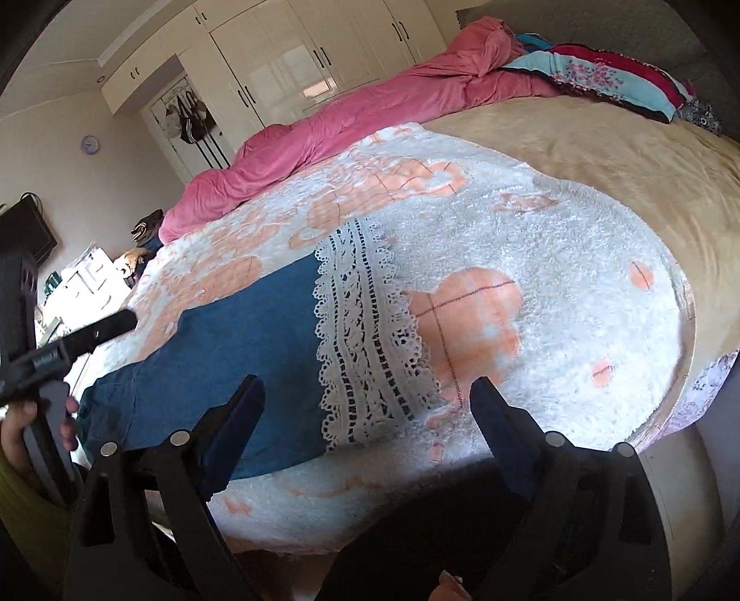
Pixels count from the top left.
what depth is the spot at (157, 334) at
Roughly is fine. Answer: About 39 cm.
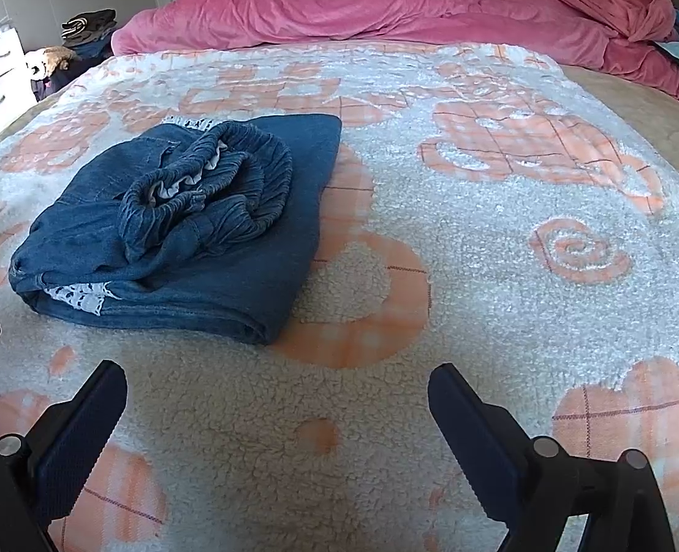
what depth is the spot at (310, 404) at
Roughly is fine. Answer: About 15 cm.
